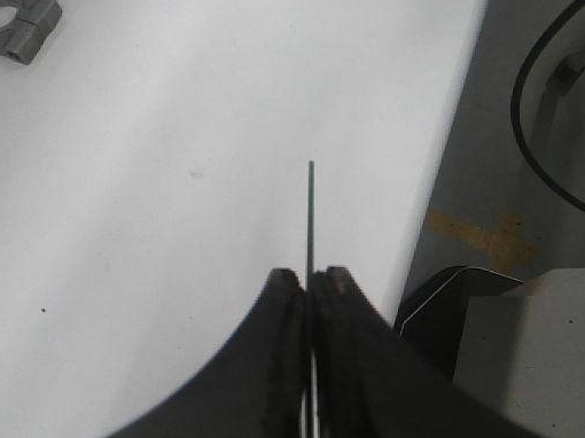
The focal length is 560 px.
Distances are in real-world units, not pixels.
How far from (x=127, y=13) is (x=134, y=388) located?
0.196m

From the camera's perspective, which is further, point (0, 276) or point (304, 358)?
point (0, 276)

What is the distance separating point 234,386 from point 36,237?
0.714 feet

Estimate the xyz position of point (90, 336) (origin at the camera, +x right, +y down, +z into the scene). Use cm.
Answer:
(-8.7, 5.0, 25.1)

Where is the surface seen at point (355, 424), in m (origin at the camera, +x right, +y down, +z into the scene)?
(0.008, 0.027, 0.075)

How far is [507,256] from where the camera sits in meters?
1.056

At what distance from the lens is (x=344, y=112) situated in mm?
290

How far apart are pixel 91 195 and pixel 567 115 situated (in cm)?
115.7

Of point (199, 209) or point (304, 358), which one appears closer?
point (304, 358)

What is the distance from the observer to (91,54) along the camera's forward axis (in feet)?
0.978

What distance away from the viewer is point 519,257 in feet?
3.465

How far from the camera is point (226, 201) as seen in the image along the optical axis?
27.2cm

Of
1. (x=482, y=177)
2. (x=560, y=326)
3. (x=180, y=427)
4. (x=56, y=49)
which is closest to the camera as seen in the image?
(x=180, y=427)

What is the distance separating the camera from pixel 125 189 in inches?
10.75

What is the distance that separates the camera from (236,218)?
26.9 cm

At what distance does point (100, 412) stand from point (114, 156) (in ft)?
0.382

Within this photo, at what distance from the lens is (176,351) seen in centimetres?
24.9

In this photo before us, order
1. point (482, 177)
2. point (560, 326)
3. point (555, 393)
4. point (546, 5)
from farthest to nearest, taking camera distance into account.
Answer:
1. point (546, 5)
2. point (482, 177)
3. point (560, 326)
4. point (555, 393)

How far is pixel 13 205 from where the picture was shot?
270mm

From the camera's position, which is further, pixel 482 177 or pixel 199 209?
pixel 482 177

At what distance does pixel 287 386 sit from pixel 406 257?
19.5 centimetres

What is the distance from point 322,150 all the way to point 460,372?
0.632 metres

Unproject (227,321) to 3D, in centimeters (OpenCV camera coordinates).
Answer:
(-2.9, 4.5, 25.4)
